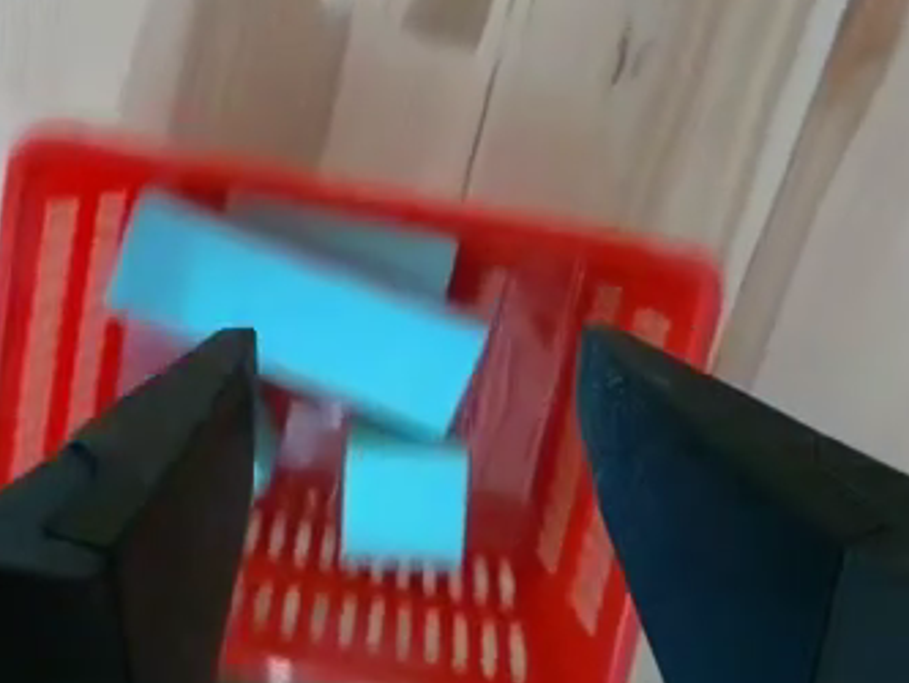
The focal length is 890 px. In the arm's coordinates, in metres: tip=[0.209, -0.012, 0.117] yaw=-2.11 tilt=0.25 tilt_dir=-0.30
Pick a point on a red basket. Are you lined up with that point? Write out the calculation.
Red basket: at (45, 348)
Where the gripper would land: (416, 241)
Gap right in the picture ≈ -0.088 m
Gap up in the picture ≈ -0.022 m
Picture right, in the arm's axes = (cos(yaw), sin(yaw)) = (cos(-2.11), sin(-2.11)) = (-0.513, -0.858)
Picture up, in the arm's axes = (-sin(yaw), cos(yaw)) = (0.858, -0.513)
Move = gap right × picture right + gap up × picture up = -0.088 × (-0.513, -0.858) + (-0.022) × (0.858, -0.513) = (0.026, 0.087) m
Target = tip + move = (0.209, -0.012) + (0.026, 0.087) = (0.235, 0.075) m
Length of the move = √(0.026² + 0.087²) = 0.091 m
Lined up (within 0.02 m)? 0.091 ≥ 0.02, so no
